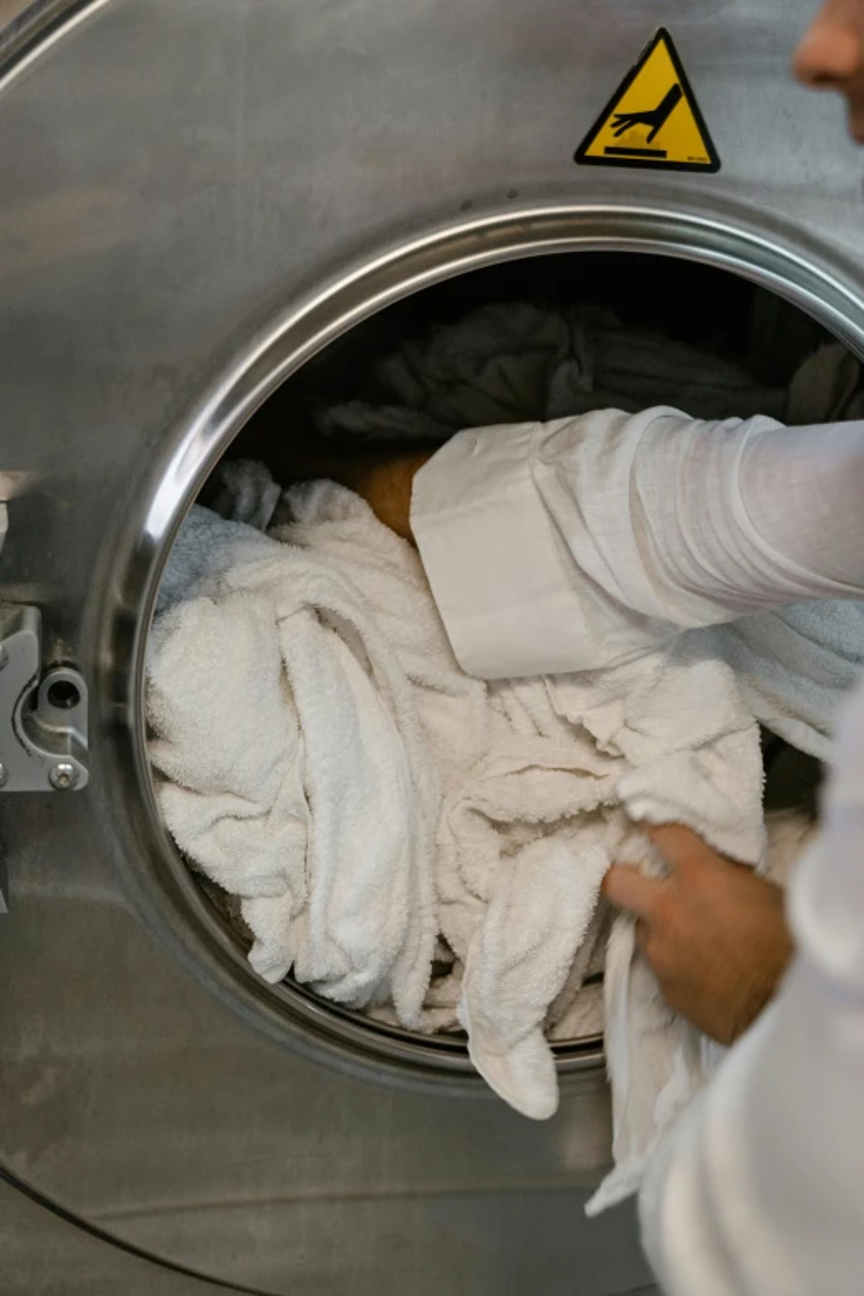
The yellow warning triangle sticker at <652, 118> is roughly 8 centimeters across.
